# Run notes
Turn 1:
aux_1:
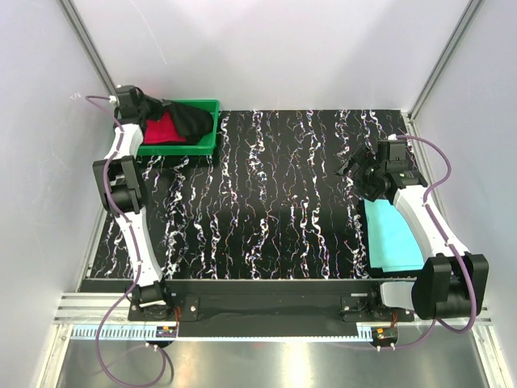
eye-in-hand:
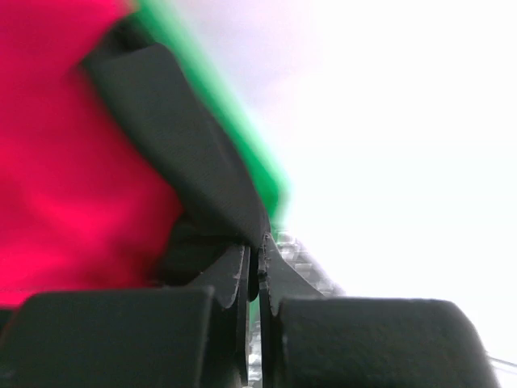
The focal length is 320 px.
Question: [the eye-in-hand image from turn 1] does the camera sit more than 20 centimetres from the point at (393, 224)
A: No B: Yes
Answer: B: Yes

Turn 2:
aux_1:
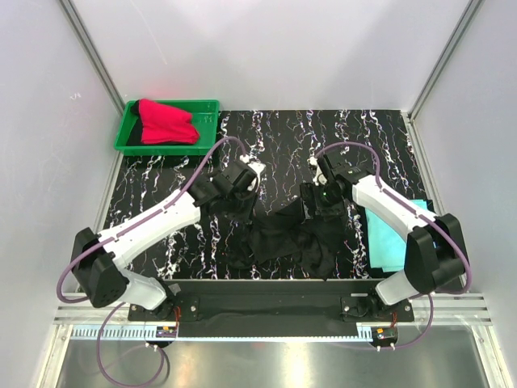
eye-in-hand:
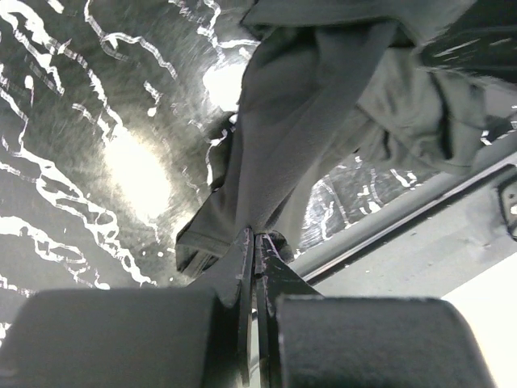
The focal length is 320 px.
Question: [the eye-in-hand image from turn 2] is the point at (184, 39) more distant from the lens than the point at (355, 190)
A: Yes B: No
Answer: B: No

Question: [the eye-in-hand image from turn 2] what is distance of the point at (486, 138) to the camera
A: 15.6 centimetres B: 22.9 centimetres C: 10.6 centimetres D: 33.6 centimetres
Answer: D: 33.6 centimetres

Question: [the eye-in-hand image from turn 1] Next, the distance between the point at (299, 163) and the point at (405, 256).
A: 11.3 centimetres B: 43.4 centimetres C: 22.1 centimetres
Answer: C: 22.1 centimetres

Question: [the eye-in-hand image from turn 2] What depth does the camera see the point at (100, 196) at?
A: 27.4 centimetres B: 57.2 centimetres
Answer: A: 27.4 centimetres

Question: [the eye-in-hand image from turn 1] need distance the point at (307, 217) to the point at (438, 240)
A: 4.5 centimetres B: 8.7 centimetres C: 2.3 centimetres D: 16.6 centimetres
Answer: D: 16.6 centimetres

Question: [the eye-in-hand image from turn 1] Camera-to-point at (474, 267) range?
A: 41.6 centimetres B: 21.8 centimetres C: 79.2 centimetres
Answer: A: 41.6 centimetres

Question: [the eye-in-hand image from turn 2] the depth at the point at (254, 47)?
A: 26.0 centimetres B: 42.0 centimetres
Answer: A: 26.0 centimetres

